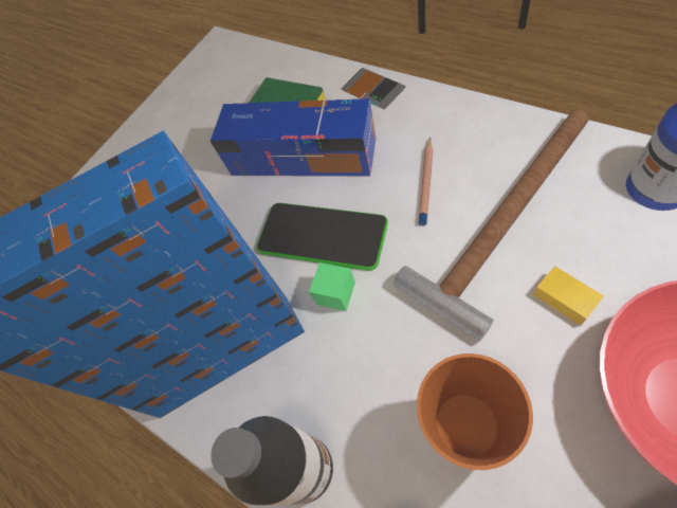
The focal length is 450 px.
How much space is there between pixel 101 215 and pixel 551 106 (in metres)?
1.612

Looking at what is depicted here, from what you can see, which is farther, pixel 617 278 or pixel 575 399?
pixel 617 278

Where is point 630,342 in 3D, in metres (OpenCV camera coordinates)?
(0.277, 0.084, 0.429)

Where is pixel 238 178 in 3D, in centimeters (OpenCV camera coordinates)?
(-14.3, -10.8, 64.7)

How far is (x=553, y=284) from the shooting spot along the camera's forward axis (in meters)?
0.469

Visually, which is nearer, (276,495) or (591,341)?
(276,495)

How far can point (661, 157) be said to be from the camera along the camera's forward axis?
0.454m

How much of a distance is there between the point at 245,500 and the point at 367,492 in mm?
149

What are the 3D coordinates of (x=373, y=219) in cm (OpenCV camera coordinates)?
(4.4, -4.3, 56.2)

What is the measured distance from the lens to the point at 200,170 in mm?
668

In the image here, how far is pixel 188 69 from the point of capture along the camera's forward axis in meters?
0.788

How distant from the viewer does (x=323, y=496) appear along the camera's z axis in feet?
1.425

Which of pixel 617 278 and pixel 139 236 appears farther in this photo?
pixel 617 278

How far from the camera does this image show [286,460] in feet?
1.064

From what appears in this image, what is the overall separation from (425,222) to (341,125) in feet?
0.519

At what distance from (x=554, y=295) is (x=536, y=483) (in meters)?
0.178

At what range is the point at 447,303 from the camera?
0.474 m

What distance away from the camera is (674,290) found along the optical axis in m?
0.411

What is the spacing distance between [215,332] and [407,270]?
215 mm

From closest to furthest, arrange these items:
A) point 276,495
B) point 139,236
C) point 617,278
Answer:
point 139,236 → point 276,495 → point 617,278

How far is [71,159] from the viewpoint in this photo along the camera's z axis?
1.876 metres

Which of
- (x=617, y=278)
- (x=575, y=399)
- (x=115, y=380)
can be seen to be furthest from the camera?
(x=617, y=278)

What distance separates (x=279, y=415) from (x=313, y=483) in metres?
0.108
